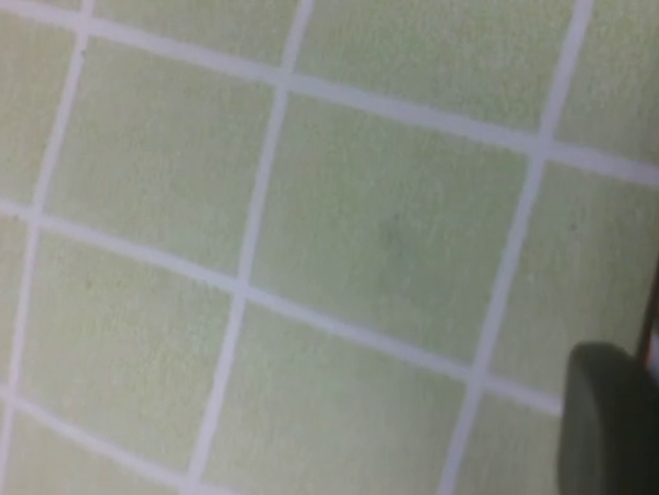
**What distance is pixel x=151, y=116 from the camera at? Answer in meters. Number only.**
0.185

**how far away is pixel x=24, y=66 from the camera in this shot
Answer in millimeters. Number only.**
198

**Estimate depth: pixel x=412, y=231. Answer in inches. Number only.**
6.4

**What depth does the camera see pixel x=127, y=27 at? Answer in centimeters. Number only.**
18.6

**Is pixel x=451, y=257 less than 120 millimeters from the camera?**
no

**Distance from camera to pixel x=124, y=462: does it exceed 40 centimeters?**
no

